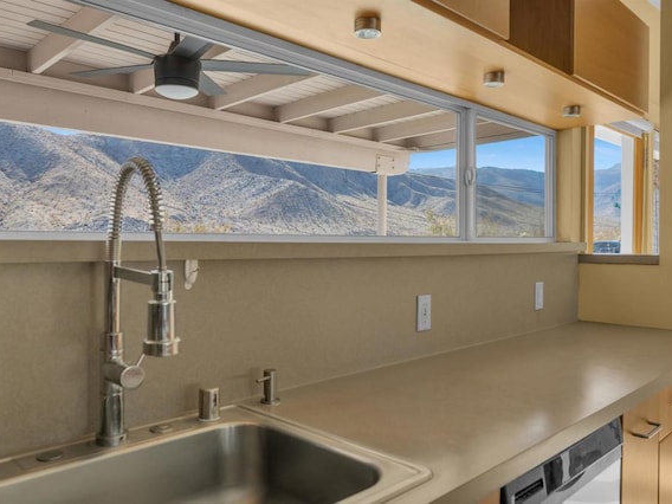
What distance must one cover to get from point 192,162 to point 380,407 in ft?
2.48

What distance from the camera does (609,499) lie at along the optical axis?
4.48 feet

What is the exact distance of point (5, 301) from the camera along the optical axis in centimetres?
104

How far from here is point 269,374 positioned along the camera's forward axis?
4.47 ft

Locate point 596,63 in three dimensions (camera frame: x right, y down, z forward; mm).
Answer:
(875, -633, 1948)

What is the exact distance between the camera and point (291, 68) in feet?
5.19

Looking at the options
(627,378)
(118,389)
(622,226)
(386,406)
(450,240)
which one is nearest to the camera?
(118,389)

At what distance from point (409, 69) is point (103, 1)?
88 cm

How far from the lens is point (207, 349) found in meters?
1.33

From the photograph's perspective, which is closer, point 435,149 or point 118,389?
point 118,389

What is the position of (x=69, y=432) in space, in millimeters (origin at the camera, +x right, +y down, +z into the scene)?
(-513, 347, 1118)

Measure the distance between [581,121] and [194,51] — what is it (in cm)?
174

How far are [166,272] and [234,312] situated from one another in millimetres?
374

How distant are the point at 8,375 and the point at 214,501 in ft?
1.53

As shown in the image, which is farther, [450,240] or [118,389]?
[450,240]

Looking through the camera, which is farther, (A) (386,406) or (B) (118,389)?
(A) (386,406)

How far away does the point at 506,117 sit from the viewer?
2.37 m

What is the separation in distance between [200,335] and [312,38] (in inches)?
31.4

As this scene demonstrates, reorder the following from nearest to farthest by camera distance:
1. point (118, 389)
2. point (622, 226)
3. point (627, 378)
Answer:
point (118, 389), point (627, 378), point (622, 226)

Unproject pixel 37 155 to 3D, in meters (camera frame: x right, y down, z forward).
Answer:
(-0.62, -0.20, 1.21)

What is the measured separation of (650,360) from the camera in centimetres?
183

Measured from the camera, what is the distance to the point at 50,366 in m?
1.09

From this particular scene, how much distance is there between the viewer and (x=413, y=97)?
1965mm
